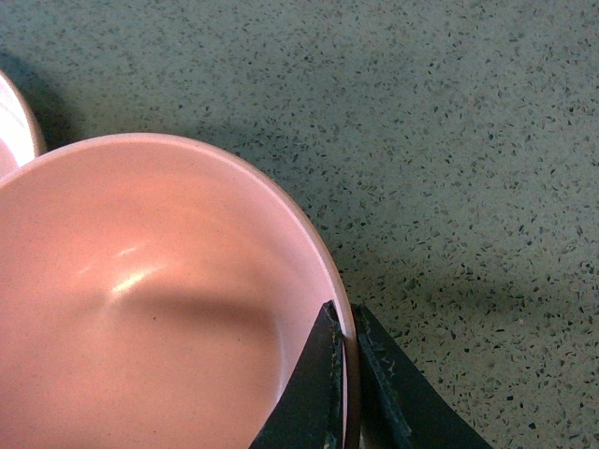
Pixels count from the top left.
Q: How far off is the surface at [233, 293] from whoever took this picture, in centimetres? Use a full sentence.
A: From where the picture was taken, the surface at [233, 293] is about 13.9 centimetres away.
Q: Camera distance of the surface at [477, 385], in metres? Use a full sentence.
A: The distance from the camera to the surface at [477, 385] is 0.137 metres.
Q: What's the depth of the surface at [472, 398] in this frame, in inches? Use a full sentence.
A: Seen from the camera, the surface at [472, 398] lies at a depth of 5.4 inches.
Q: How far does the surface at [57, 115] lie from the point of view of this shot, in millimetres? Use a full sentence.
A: The range from the camera to the surface at [57, 115] is 200 millimetres.
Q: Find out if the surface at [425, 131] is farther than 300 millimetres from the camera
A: no
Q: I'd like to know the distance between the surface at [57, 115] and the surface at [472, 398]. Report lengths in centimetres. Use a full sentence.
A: The direct distance between the surface at [57, 115] and the surface at [472, 398] works out to 23.9 centimetres.
